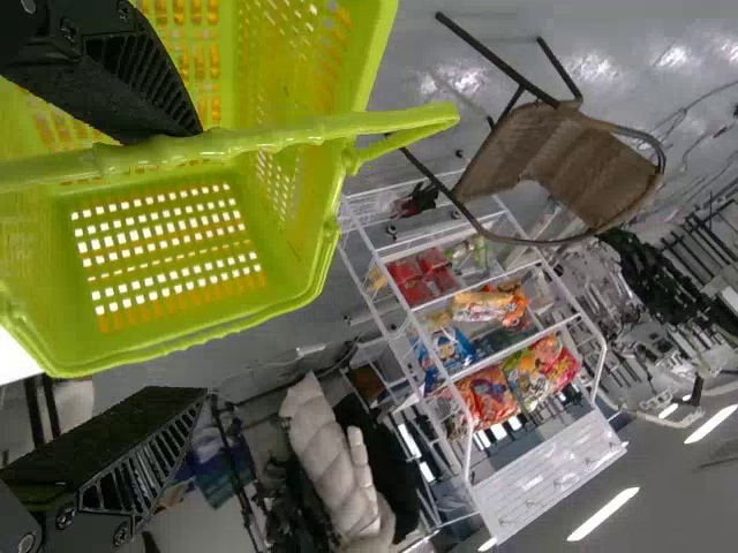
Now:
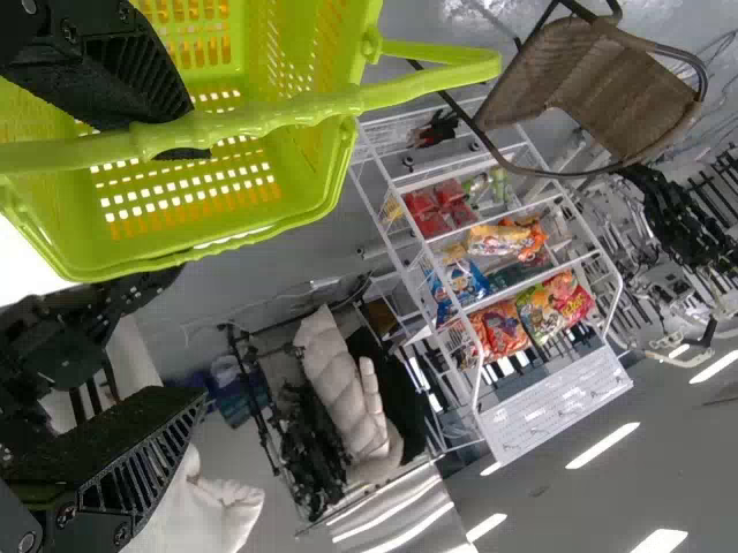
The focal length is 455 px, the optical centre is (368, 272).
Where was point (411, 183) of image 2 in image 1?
[394, 253]
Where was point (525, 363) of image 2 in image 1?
[517, 427]
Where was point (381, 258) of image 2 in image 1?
[367, 324]
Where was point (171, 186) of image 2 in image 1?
[161, 277]
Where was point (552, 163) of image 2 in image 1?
[531, 228]
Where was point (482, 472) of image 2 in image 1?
[480, 548]
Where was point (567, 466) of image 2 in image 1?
[569, 538]
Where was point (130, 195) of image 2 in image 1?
[121, 287]
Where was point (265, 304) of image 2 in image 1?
[250, 374]
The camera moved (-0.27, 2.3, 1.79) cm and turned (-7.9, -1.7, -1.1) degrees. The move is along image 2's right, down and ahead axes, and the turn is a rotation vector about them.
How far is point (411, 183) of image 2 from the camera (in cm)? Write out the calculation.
Same point in image 1: (394, 253)
Lens distortion: small
Corrected for the turn = (394, 253) rotated by (7.9, 1.7, 1.1) degrees = (409, 190)
Parallax in y = 190 - 183 = 7 px, too small to triangulate
Estimated depth: about 179.6 cm
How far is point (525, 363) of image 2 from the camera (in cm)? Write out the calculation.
Same point in image 1: (517, 427)
Lens distortion: small
Corrected for the turn = (517, 427) rotated by (7.9, 1.7, 1.1) degrees = (524, 364)
Parallax in x = 524 - 525 = -1 px, too small to triangulate
Estimated depth: about 809.9 cm
